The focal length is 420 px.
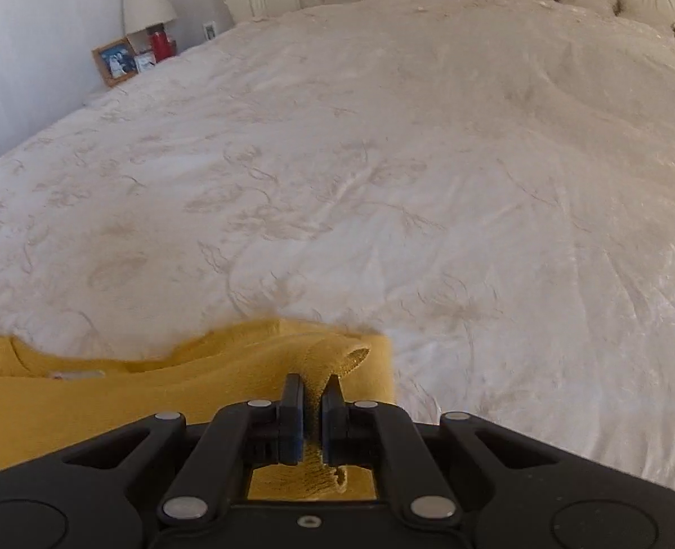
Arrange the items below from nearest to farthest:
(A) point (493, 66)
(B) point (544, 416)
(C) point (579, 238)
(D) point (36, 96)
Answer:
(B) point (544, 416), (C) point (579, 238), (A) point (493, 66), (D) point (36, 96)

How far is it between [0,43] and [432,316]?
5.356 ft

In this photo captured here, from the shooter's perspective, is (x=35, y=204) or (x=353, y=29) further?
(x=353, y=29)

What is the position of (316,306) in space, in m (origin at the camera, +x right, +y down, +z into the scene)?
(-0.015, 0.023, 0.303)

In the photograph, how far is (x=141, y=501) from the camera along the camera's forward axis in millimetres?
60

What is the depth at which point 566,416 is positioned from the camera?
217mm

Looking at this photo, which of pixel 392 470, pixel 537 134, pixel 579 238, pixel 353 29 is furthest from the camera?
pixel 353 29

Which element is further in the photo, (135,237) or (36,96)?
(36,96)

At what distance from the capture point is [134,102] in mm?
724

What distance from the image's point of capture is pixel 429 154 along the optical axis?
0.439 m

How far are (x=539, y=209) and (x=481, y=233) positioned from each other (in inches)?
2.83

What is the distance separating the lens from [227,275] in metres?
0.331

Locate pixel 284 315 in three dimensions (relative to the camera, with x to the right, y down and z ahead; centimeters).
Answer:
(-3.8, 2.9, 29.5)

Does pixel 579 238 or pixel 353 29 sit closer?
pixel 579 238

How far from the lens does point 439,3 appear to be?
753 mm

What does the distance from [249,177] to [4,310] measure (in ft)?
1.000

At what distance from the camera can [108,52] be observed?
1312mm

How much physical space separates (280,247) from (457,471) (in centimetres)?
29.5

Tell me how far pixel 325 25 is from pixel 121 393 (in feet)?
2.841

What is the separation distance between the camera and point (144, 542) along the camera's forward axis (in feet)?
0.148

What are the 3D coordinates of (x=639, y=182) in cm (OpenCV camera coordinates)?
(33.9, -10.4, 37.3)

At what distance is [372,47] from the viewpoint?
719mm

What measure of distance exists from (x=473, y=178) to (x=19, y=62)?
1.569 meters
